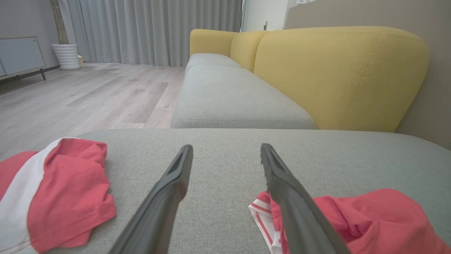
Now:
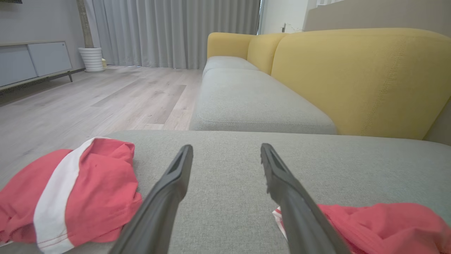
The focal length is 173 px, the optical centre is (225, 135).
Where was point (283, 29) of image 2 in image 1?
[265, 27]
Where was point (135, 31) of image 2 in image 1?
[113, 26]
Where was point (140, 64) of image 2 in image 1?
[119, 61]
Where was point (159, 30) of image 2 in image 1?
[139, 26]
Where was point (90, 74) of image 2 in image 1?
[65, 72]
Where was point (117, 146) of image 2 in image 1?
[87, 146]
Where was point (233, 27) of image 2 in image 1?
[216, 24]
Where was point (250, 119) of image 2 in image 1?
[231, 116]
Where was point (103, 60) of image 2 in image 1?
[79, 57]
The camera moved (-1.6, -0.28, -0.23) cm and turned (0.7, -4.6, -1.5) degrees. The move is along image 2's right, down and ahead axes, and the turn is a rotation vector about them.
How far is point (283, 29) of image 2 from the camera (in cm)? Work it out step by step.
Same point in image 1: (265, 27)
Lens distortion: small
Corrected for the turn = (265, 27) rotated by (-0.7, 4.6, 1.5) degrees = (282, 29)
Disparity in x = 282 - 283 = -1 px, too small to triangulate
Depth ≈ 208.9 cm
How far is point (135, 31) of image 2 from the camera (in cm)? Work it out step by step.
Same point in image 1: (113, 26)
Lens distortion: small
Corrected for the turn = (113, 26) rotated by (-0.7, 4.6, 1.5) degrees = (135, 31)
Disparity in x = 135 - 135 = 0 px, too small to triangulate
Depth ≈ 320.0 cm
